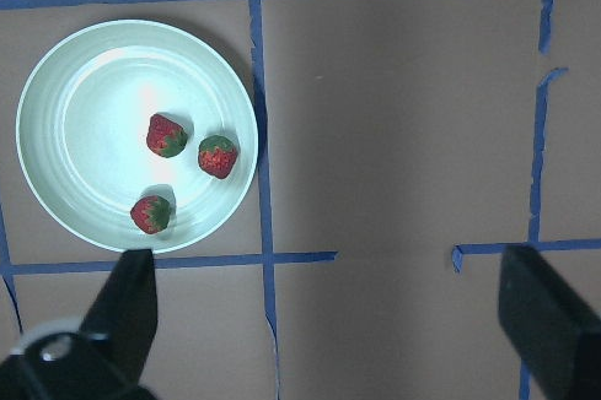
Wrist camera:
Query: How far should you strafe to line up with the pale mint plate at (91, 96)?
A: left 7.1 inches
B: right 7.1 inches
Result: A: left 7.1 inches
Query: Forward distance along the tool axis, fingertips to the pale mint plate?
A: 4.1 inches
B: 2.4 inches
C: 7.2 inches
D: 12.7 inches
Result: D: 12.7 inches
